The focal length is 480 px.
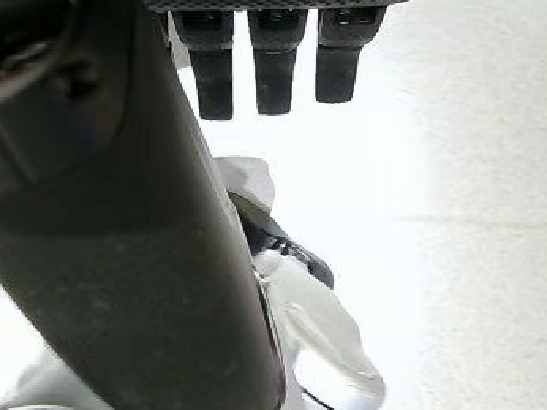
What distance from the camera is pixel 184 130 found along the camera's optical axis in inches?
2.45

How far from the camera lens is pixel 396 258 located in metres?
0.626

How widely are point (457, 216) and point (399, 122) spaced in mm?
139

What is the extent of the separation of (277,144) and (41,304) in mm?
575

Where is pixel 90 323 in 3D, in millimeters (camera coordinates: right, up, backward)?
(-26, -17, -67)

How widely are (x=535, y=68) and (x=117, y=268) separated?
26.47 inches

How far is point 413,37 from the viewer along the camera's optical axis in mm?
618

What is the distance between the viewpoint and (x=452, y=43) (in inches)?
24.27

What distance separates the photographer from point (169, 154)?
0.197ft

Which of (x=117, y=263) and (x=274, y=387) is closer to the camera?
(x=117, y=263)

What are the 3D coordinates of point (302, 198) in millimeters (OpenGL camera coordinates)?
(37, 9, -629)

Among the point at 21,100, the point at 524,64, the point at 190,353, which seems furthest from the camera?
the point at 524,64

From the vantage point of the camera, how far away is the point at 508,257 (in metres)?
0.621

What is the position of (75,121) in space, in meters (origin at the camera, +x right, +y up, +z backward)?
(-0.022, 0.009, -0.050)

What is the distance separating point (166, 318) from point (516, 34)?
667mm

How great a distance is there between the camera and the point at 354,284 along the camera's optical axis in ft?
2.063

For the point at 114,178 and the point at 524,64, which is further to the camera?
the point at 524,64

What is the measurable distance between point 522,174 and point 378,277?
0.712ft

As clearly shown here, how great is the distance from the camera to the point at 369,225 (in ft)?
2.054

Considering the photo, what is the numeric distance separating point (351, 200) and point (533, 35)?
29.8 centimetres

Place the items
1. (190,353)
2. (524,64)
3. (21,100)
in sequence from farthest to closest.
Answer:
(524,64)
(190,353)
(21,100)

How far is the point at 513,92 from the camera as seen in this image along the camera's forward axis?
61.6 cm
